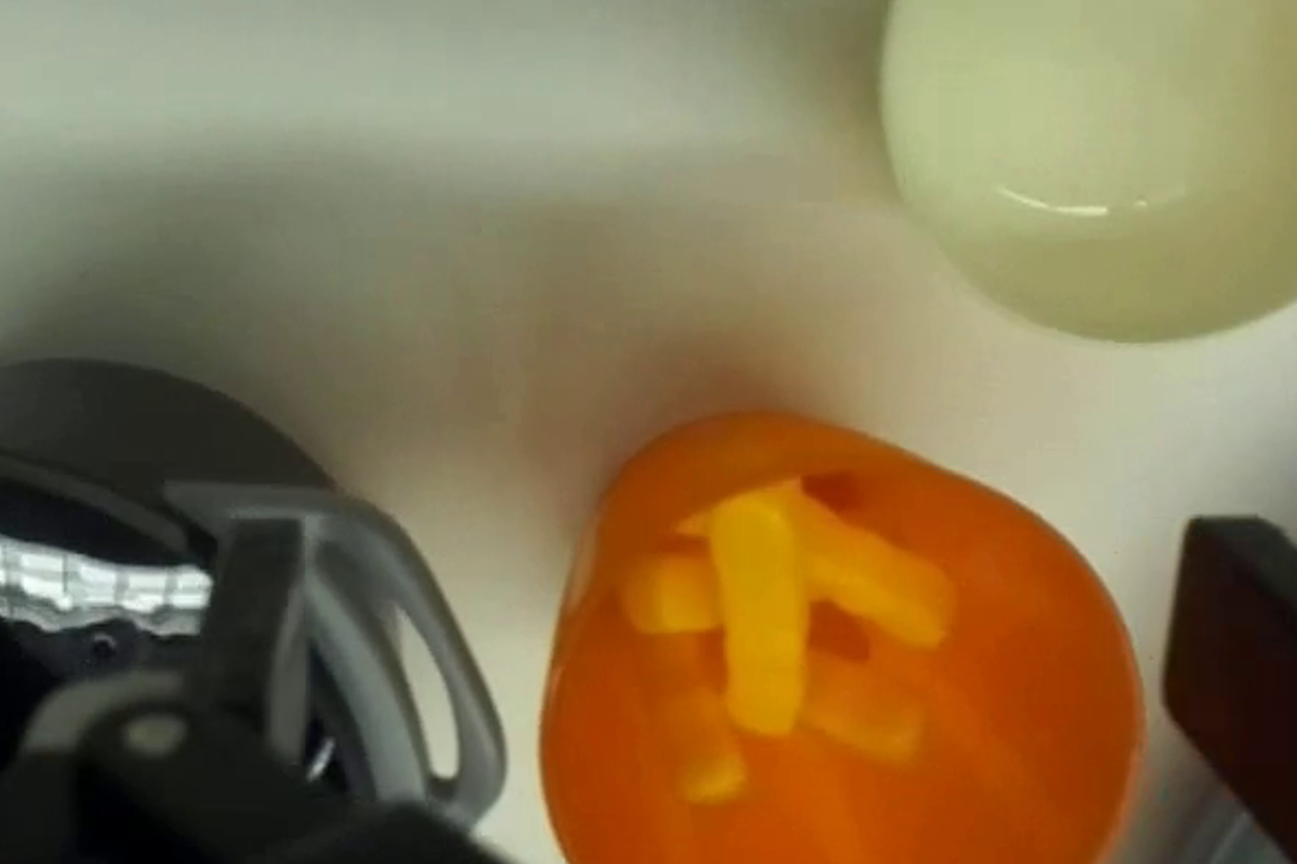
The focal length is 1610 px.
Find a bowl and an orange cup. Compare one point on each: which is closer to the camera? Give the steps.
Bowl: pixel (1168, 45), depth ~ 24.9 cm
Orange cup: pixel (944, 836), depth ~ 22.4 cm
Compare the depths: 22.4 < 24.9
Closer: orange cup
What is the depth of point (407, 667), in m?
0.23
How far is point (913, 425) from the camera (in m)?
0.28
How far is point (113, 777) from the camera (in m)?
0.11
